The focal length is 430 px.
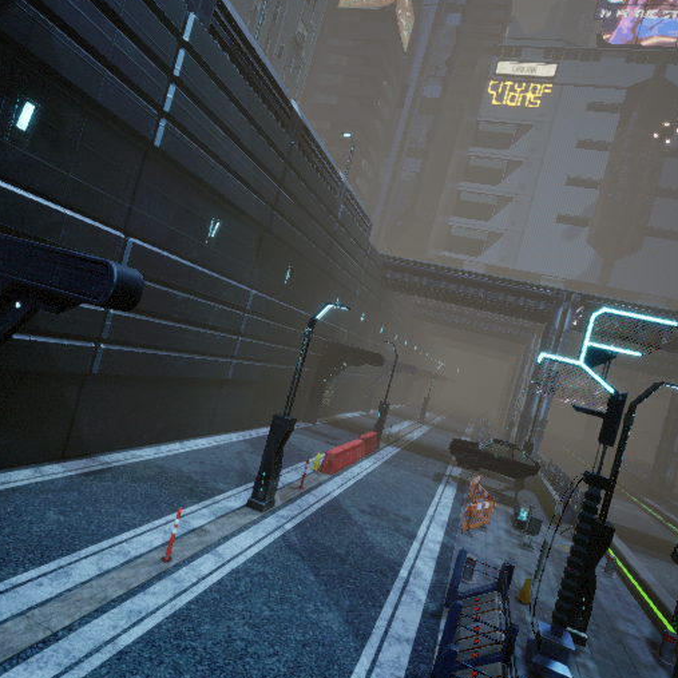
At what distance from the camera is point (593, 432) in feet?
211

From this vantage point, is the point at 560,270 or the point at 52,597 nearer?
the point at 52,597

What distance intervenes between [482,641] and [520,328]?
39.0m

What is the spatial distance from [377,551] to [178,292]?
932 cm

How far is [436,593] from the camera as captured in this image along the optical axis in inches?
355

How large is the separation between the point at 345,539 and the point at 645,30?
87836 mm

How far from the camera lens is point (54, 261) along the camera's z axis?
7263mm

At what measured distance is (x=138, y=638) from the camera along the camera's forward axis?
587 centimetres

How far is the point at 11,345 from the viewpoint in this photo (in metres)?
9.19

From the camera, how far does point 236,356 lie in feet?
55.4

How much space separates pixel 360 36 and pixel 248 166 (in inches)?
2319

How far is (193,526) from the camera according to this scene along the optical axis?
9414 mm

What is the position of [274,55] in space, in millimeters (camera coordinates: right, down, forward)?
(-5516, -24771, 38822)

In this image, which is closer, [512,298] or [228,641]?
[228,641]

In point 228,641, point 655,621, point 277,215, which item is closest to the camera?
point 228,641

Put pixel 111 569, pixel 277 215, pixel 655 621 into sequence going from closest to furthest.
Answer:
1. pixel 111 569
2. pixel 655 621
3. pixel 277 215

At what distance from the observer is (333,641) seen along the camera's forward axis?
6.72 meters

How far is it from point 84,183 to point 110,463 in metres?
7.03

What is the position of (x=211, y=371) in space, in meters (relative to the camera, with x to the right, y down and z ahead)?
(-4.55, 1.19, 15.67)

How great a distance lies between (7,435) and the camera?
9.74 m

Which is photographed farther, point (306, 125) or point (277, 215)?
point (306, 125)

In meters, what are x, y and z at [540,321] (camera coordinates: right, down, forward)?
(14.08, -1.17, 29.12)

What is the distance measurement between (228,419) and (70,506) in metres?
8.89
